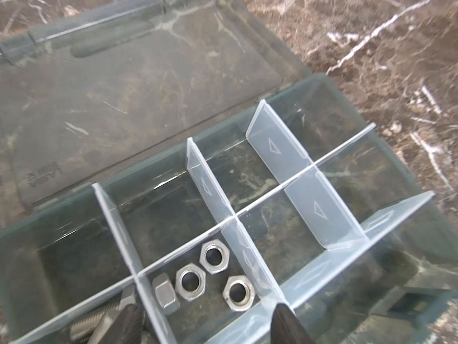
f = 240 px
Q: Mirror this picture across its horizontal midline: is the smoky-grey translucent plastic organiser box at pixel (159, 134) now left or right of centre?
A: left
Q: Relative to the smoky-grey translucent plastic organiser box at pixel (159, 134), is the camera's pointing error a rightward one?
A: yes
